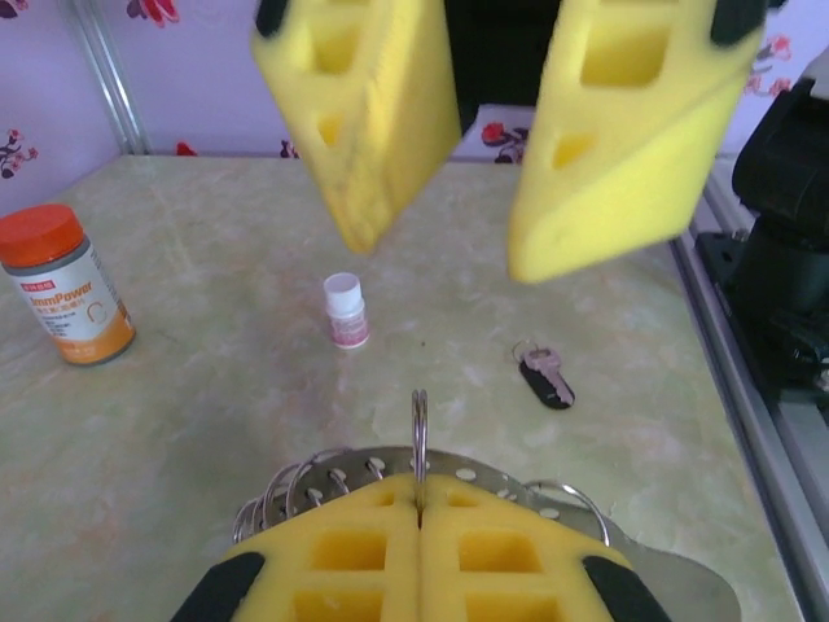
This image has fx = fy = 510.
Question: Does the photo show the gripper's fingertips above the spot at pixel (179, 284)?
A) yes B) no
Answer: B) no

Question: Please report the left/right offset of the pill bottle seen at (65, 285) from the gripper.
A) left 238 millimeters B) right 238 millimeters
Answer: A) left 238 millimeters

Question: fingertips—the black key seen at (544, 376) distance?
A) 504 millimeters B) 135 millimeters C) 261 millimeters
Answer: C) 261 millimeters

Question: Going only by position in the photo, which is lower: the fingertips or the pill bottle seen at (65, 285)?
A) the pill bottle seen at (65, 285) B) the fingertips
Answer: B) the fingertips

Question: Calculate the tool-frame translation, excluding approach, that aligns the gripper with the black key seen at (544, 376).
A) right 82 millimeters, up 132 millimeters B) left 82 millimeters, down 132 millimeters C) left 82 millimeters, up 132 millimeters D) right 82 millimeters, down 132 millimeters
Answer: D) right 82 millimeters, down 132 millimeters

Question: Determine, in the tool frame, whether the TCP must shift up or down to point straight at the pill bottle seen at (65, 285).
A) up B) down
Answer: B) down

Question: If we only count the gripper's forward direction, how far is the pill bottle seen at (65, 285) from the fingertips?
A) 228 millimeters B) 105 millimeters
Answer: A) 228 millimeters

